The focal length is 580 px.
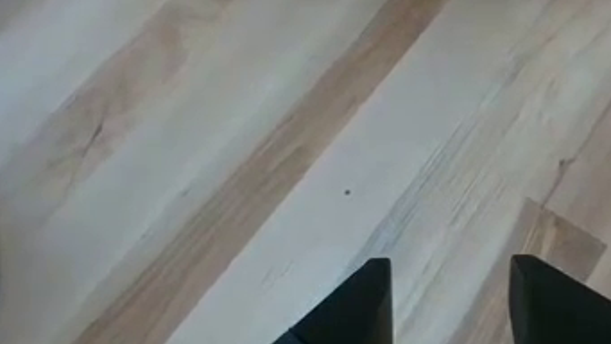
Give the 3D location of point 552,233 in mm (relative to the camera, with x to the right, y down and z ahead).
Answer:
(108, 27, 241)

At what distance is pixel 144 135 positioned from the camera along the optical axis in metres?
0.308

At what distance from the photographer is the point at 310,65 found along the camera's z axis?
11.98 inches

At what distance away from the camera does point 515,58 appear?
0.281m

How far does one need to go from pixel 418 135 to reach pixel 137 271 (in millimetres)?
144

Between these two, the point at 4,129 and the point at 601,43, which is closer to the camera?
the point at 601,43

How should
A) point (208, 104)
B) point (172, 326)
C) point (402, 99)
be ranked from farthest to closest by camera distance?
point (208, 104) > point (402, 99) > point (172, 326)

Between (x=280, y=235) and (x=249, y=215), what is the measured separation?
0.71 inches

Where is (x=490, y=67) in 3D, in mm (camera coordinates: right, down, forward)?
(93, -53, 282)

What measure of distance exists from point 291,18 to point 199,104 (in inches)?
2.66

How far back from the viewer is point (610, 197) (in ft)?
0.794

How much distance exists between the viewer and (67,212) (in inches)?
11.74

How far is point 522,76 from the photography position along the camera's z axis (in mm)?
276

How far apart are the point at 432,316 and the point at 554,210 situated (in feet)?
0.237

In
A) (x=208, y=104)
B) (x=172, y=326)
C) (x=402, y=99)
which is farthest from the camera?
(x=208, y=104)

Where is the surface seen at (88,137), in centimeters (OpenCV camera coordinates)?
(-10.8, -1.8, 31.4)

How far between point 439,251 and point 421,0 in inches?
5.49

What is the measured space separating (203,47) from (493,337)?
0.689ft

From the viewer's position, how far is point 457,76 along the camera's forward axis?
28.4 cm

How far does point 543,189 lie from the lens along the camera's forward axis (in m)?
0.250

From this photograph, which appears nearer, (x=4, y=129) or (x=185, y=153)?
(x=185, y=153)

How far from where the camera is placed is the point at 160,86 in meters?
0.318

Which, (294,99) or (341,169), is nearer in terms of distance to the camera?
(341,169)
